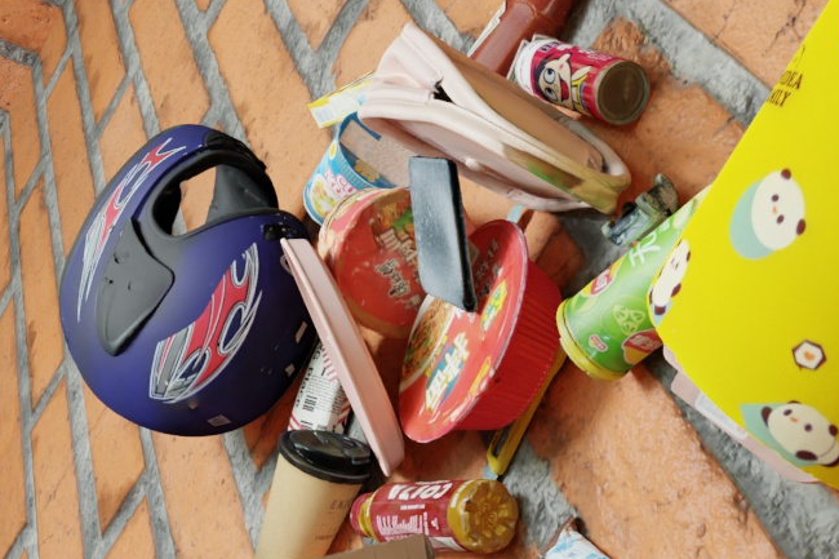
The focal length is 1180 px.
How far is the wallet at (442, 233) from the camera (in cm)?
95.0
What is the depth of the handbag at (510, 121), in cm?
91.0
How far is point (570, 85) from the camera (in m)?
0.978
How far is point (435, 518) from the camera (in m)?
0.953
